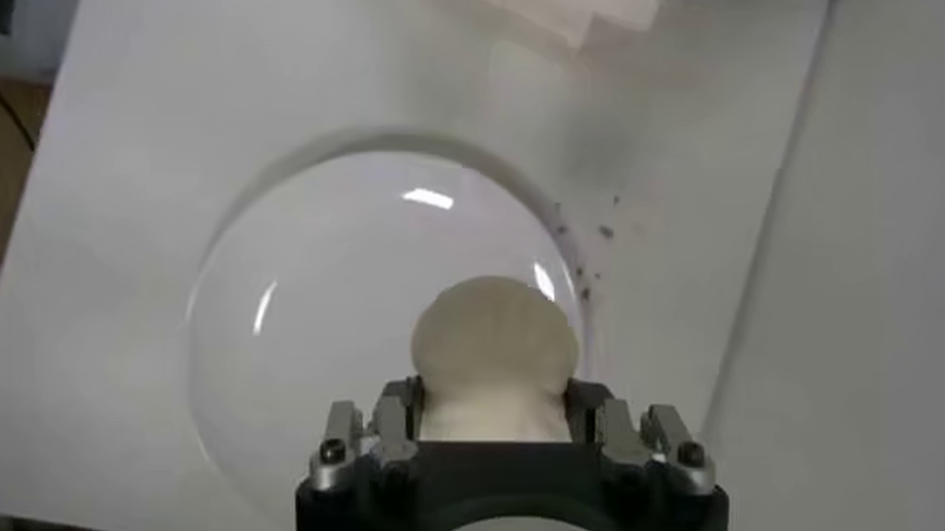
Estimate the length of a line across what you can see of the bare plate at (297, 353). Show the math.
True size ≈ 29.3 cm
Opposite edges: (197, 430), (511, 192)
Size in pixels = sqrt((511 - 197)^2 + (430 - 192)^2) = 394 px
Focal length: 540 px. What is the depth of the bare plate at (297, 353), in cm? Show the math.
Depth = focal length * true size / size in pixels = 540 * 29.3 / 394 = 40.2 cm
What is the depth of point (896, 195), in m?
0.483
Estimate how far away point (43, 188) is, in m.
0.383
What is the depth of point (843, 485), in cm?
42.8
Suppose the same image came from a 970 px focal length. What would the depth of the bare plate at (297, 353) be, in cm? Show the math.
Depth = focal length * true size / size in pixels = 970 * 29.3 / 394 = 72.1 cm
